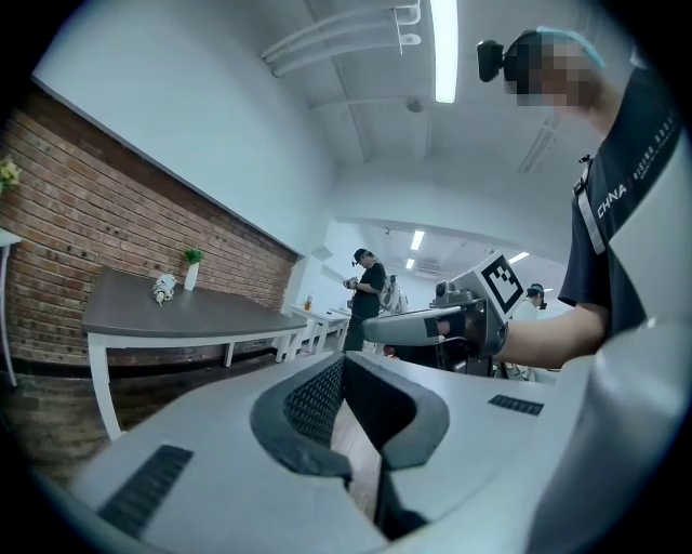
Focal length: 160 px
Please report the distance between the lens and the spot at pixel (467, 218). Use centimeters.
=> 168.4
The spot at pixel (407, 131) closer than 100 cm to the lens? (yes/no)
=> no
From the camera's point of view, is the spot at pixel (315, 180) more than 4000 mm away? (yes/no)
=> no
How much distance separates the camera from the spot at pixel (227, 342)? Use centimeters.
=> 59.8
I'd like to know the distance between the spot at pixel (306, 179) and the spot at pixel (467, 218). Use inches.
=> 81.7
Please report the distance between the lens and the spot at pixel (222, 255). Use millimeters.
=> 1216
